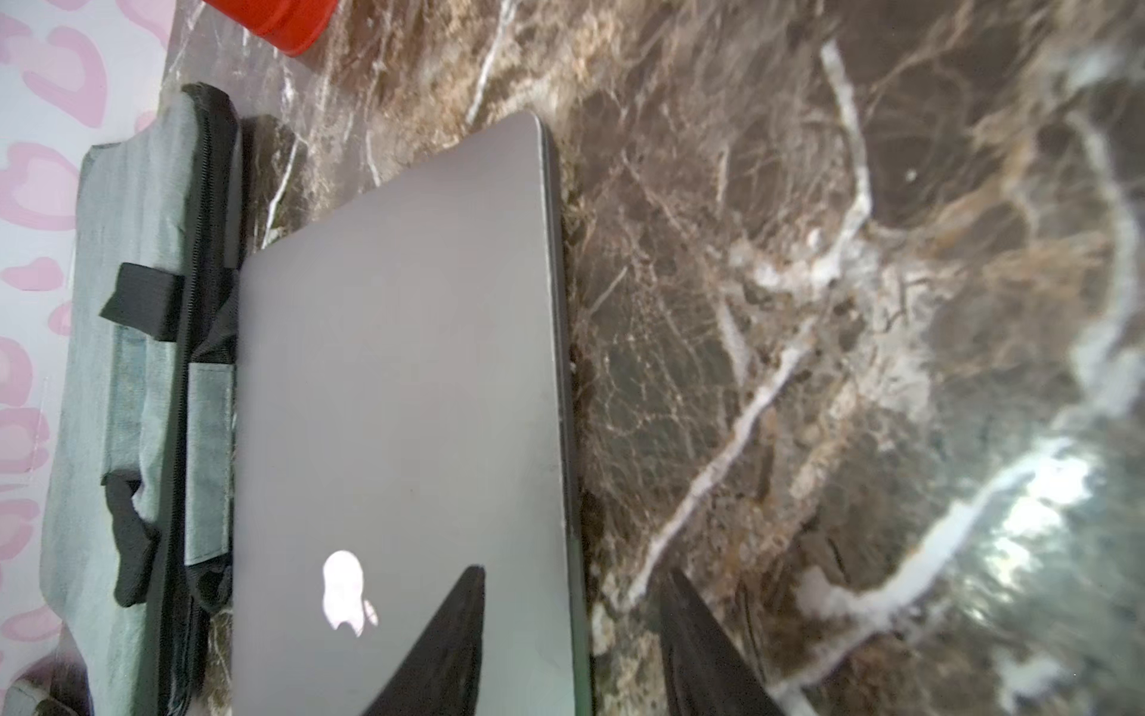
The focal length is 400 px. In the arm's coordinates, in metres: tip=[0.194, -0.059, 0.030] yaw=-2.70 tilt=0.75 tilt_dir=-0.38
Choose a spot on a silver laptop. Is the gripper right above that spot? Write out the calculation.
Silver laptop: at (403, 451)
Where the gripper would land: (621, 547)
Gap right in the image ≈ -0.084 m
Gap up in the image ≈ 0.021 m
Image right, in the arm's axes = (cos(yaw), sin(yaw)) = (cos(-2.70), sin(-2.70)) = (-0.904, -0.427)
Image up, in the arm's axes = (-sin(yaw), cos(yaw)) = (0.427, -0.904)
Move = gap right × image right + gap up × image up = -0.084 × (-0.904, -0.427) + 0.021 × (0.427, -0.904) = (0.085, 0.017) m
Goal = tip + move = (0.194, -0.059) + (0.085, 0.017) = (0.279, -0.042) m
Length of the move = √(0.085² + 0.017²) = 0.087 m
Lined up (within 0.02 m)? 0.087 ≥ 0.02, so no
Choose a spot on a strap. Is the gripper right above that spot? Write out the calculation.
Strap: at (145, 304)
Where the gripper would land: (621, 547)
Gap right in the image ≈ -0.277 m
Gap up in the image ≈ 0.086 m
Image right, in the arm's axes = (cos(yaw), sin(yaw)) = (cos(-2.70), sin(-2.70)) = (-0.904, -0.427)
Image up, in the arm's axes = (-sin(yaw), cos(yaw)) = (0.427, -0.904)
Move = gap right × image right + gap up × image up = -0.277 × (-0.904, -0.427) + 0.086 × (0.427, -0.904) = (0.287, 0.041) m
Goal = tip + move = (0.194, -0.059) + (0.287, 0.041) = (0.481, -0.018) m
Length of the move = √(0.287² + 0.041²) = 0.290 m
Lined up (within 0.02 m)? 0.290 ≥ 0.02, so no
